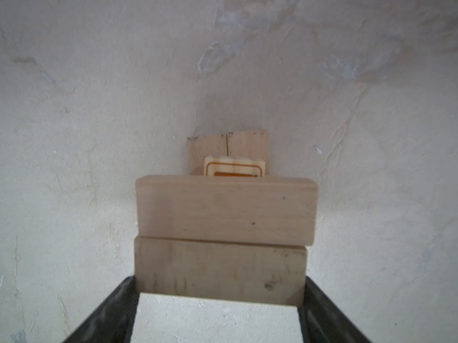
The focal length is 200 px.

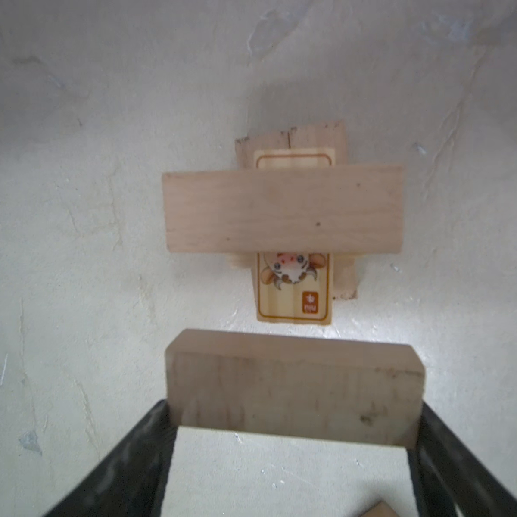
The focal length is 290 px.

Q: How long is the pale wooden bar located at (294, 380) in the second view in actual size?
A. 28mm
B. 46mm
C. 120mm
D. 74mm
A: D.
